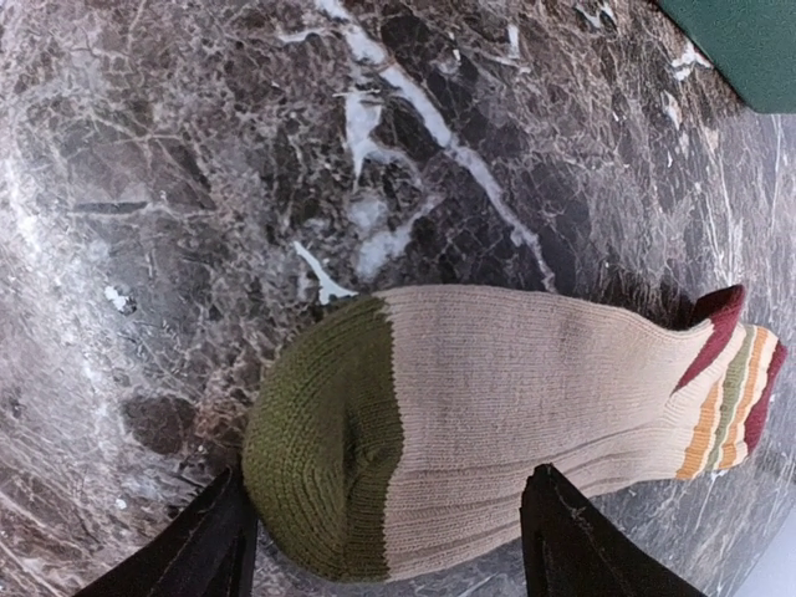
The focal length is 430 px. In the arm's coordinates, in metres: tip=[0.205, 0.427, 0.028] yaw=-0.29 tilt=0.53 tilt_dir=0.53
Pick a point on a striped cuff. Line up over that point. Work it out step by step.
Striped cuff: pixel (734, 386)
Going straight down, the gripper lands at: (382, 506)
Gap right in the picture ≈ 0.200 m
Gap up in the picture ≈ -0.001 m
Picture right, in the arm's axes = (cos(yaw), sin(yaw)) = (cos(-0.29), sin(-0.29)) = (0.958, -0.286)
Picture up, in the arm's axes = (-sin(yaw), cos(yaw)) = (0.286, 0.958)
Move = gap right × picture right + gap up × picture up = 0.200 × (0.958, -0.286) + (-0.001) × (0.286, 0.958) = (0.191, -0.058) m
Target = tip + move = (0.205, 0.427) + (0.191, -0.058) = (0.396, 0.369) m
Length of the move = √(0.191² + (-0.058)²) = 0.200 m
Lined up to begin with (within 0.02 m)? 0.200 ≥ 0.02, so no
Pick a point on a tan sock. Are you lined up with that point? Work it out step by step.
Tan sock: pixel (535, 386)
Going straight down, the gripper lands at: (382, 506)
Gap right in the picture ≈ 0.048 m
Gap up in the picture ≈ 0.026 m
Picture right, in the arm's axes = (cos(yaw), sin(yaw)) = (cos(-0.29), sin(-0.29)) = (0.958, -0.286)
Picture up, in the arm's axes = (-sin(yaw), cos(yaw)) = (0.286, 0.958)
Move = gap right × picture right + gap up × picture up = 0.048 × (0.958, -0.286) + 0.026 × (0.286, 0.958) = (0.053, 0.011) m
Target = tip + move = (0.205, 0.427) + (0.053, 0.011) = (0.258, 0.438) m
Length of the move = √(0.053² + 0.011²) = 0.054 m
Lined up (within 0.02 m)? 0.054 ≥ 0.02, so no
